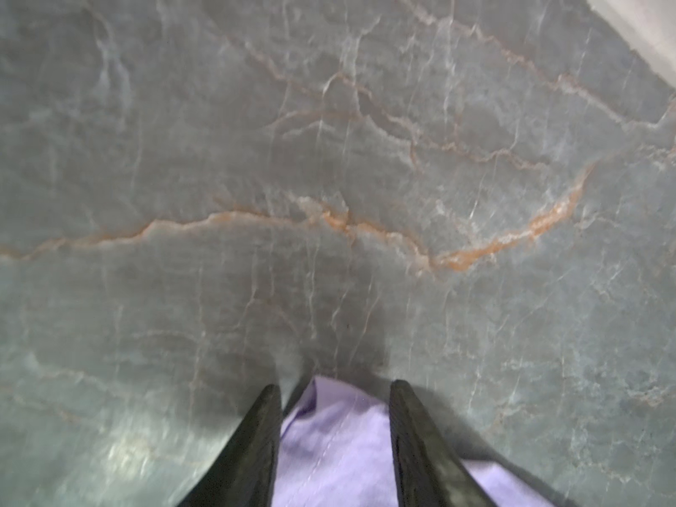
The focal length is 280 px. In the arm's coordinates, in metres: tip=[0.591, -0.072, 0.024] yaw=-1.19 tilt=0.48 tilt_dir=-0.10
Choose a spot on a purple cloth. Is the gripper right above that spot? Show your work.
Purple cloth: pixel (335, 456)
Going straight down, the gripper lands at: (330, 395)
Gap right in the picture ≈ 0.001 m
Gap up in the picture ≈ -0.021 m
Picture right, in the arm's axes = (cos(yaw), sin(yaw)) = (cos(-1.19), sin(-1.19)) = (0.372, -0.928)
Picture up, in the arm's axes = (-sin(yaw), cos(yaw)) = (0.928, 0.372)
Move = gap right × picture right + gap up × picture up = 0.001 × (0.372, -0.928) + (-0.021) × (0.928, 0.372) = (-0.019, -0.009) m
Goal = tip + move = (0.591, -0.072) + (-0.019, -0.009) = (0.572, -0.081) m
Length of the move = √((-0.019)² + (-0.009)²) = 0.021 m
Lined up (within 0.02 m)? 0.021 ≥ 0.02, so no
